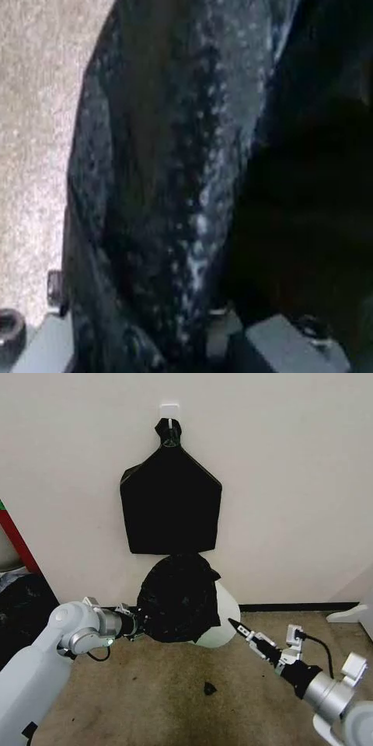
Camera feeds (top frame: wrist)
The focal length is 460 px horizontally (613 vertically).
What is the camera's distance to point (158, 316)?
81 millimetres

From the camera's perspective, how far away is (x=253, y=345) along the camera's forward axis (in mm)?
88

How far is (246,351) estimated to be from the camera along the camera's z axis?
9.0 centimetres

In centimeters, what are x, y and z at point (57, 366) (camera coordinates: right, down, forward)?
(-2.3, 2.4, 8.0)

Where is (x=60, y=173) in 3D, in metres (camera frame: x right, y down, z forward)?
(-0.145, -0.011, 0.520)

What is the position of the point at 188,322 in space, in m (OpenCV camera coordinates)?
(0.000, 0.018, 0.081)

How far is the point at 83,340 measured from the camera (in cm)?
8.4

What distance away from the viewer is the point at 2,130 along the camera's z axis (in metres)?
0.436

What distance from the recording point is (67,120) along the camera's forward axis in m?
0.509

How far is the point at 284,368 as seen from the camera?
84 mm

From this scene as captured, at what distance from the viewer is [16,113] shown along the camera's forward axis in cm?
44.7

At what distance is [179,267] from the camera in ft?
0.262
